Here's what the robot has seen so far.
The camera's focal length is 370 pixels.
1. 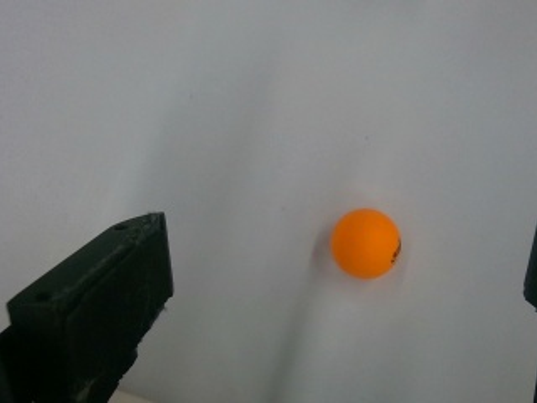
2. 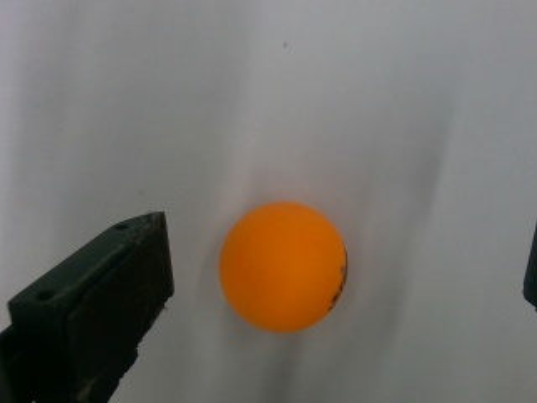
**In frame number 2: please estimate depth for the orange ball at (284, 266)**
10.3 cm.

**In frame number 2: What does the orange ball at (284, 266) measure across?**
3.8 cm.

